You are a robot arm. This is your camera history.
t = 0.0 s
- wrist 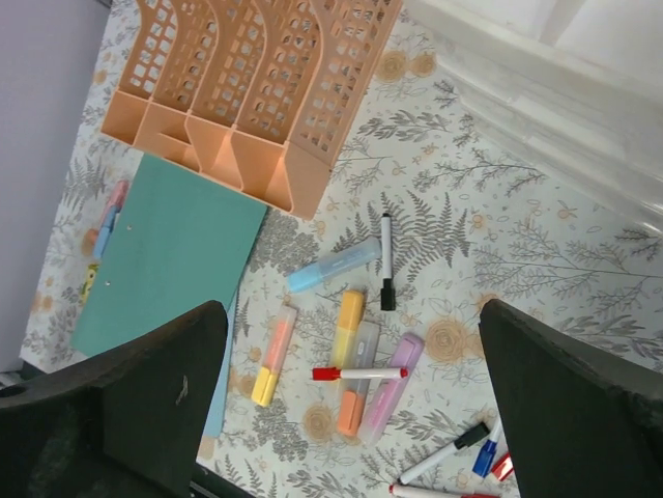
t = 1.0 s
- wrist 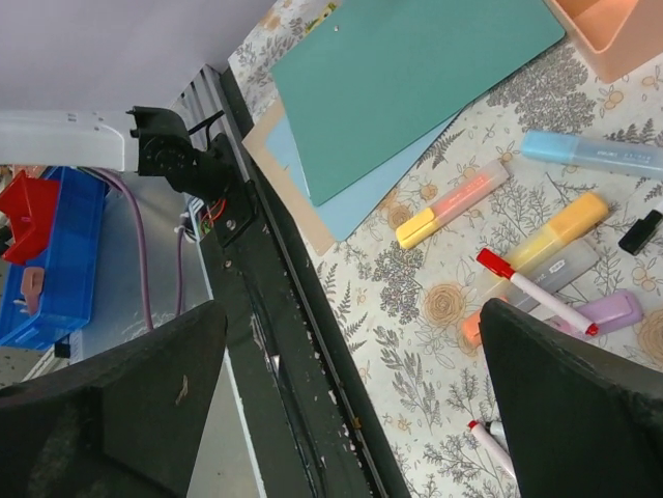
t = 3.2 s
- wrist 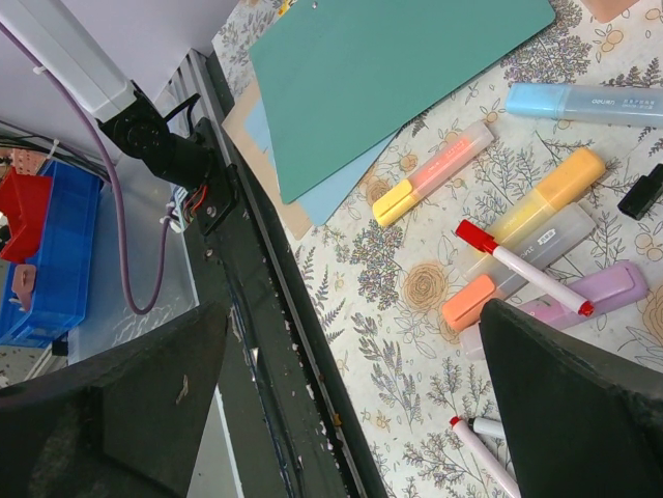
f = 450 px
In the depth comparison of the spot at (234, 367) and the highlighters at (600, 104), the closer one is the highlighters at (600, 104).
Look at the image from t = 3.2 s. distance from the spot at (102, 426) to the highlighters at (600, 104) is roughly three hundred twenty-one millimetres
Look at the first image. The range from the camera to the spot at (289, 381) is five hundred twenty millimetres.
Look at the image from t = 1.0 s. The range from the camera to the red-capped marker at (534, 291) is three hundred twenty-six millimetres.
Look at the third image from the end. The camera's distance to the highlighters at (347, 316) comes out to four hundred seventy-five millimetres.
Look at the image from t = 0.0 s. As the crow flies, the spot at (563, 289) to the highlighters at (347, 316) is two hundred eleven millimetres.
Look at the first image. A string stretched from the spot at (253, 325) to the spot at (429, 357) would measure two hundred twenty-seven millimetres.
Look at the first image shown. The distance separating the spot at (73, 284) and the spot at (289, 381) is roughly four hundred sixty-one millimetres.
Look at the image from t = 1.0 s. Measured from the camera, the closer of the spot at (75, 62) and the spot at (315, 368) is the spot at (315, 368).
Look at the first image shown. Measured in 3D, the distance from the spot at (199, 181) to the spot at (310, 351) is two hundred eighty-one millimetres.
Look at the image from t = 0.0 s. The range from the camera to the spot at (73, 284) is seven hundred sixty-three millimetres.
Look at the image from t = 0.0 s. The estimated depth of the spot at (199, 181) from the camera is six hundred twenty millimetres.
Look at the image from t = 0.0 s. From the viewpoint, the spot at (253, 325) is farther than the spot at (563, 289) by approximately one hundred sixty-eight millimetres.
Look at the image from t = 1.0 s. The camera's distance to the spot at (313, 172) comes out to five hundred fifty millimetres.
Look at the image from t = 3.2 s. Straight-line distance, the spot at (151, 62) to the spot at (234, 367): six hundred one millimetres.
